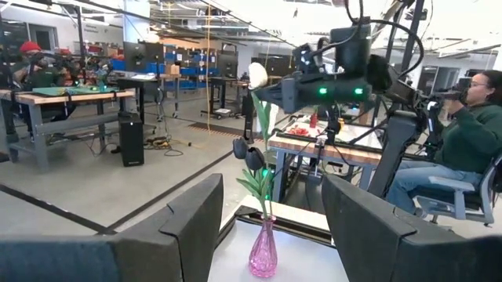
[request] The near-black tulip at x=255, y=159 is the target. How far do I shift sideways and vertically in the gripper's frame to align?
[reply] left by 0.6 centimetres; down by 13.4 centimetres
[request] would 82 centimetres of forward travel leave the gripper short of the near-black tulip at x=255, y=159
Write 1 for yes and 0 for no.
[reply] 0
